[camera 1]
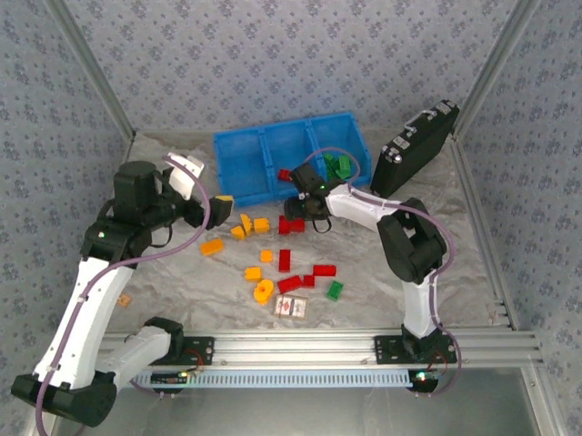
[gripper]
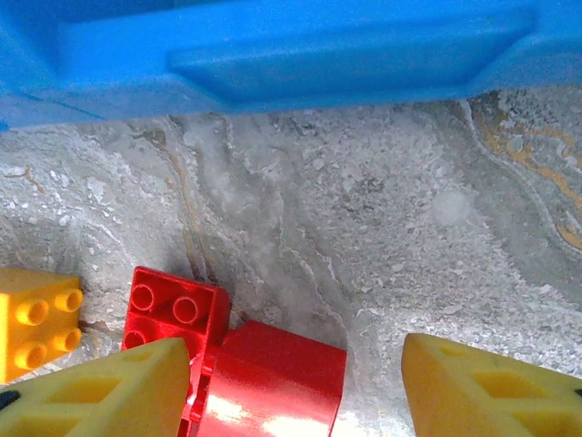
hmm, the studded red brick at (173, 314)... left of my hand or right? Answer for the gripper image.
left
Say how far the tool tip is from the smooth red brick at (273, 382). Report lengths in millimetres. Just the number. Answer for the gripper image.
15
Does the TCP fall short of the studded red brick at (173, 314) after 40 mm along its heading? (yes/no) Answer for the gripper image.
No
